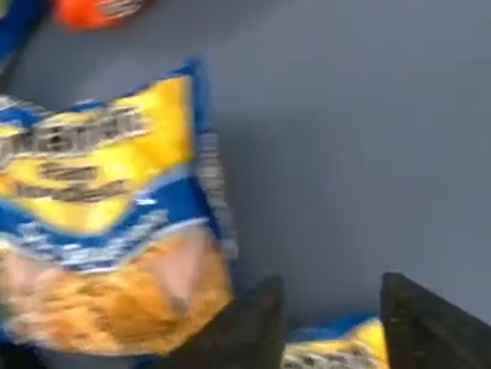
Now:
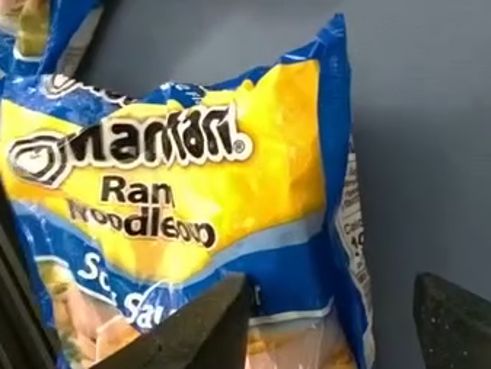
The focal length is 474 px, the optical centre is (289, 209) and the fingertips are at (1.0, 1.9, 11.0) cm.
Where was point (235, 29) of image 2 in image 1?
[123, 66]
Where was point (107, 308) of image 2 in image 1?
[41, 264]
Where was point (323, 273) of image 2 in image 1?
[199, 197]
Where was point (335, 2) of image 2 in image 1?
[193, 48]
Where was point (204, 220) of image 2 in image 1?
[120, 177]
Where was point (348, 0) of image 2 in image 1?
[203, 47]
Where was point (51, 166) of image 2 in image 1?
out of view
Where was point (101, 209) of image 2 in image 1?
[41, 185]
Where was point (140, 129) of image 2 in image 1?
[68, 128]
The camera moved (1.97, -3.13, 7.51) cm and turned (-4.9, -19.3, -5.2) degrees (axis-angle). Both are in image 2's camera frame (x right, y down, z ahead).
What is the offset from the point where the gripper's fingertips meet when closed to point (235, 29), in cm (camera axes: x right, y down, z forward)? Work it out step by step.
Same point in image 1: (123, 66)
Lens distortion: small
Corrected for the turn = (123, 66) rotated by (4.9, 19.3, 5.2) degrees = (301, 22)
Disparity in x = 301 - 235 = 66 px
Pixels from centre = 301 - 289 = 12 px
Depth = (focal length * move right - pixels from centre * move ahead) / disparity = (474 * 1.97 - 12 * 7.51) / 66 = (933.78 - 90.12) / 66 = 843.66 / 66 = 12.8 cm
Right of the camera = (x - centre x) * depth / focal length = (235 - 289) * 12.8 / 474 = -1.5 cm
Down from the camera = (y - centre y) * depth / focal length = (29 - 209) * 12.8 / 474 = -4.9 cm
From the fingertips = (right, down, depth) - fingertips = (-1.5, -4.9, 12.8) - (1.0, 1.9, 11.0) = (-2.5, -6.8, 1.8) cm
Between the fingers? no
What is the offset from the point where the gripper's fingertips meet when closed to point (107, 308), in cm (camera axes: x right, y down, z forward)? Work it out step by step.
Same point in image 1: (41, 264)
Lens distortion: small
Corrected for the turn = (41, 264) rotated by (4.9, 19.3, 5.2) degrees = (219, 206)
Disparity in x = 219 - 107 = 112 px
Pixels from centre = 219 - 289 = -70 px
Depth = (focal length * move right - pixels from centre * move ahead) / disparity = (474 * 1.97 - (-70) * 7.51) / 112 = (933.78 - (-525.7)) / 112 = 1459.48 / 112 = 13.0 cm
Right of the camera = (x - centre x) * depth / focal length = (107 - 289) * 13.0 / 474 = -5.0 cm
Down from the camera = (y - centre y) * depth / focal length = (308 - 209) * 13.0 / 474 = 2.7 cm
From the fingertips = (right, down, depth) - fingertips = (-5.0, 2.7, 13.0) - (1.0, 1.9, 11.0) = (-6.0, 0.8, 2.0) cm
Between the fingers? no
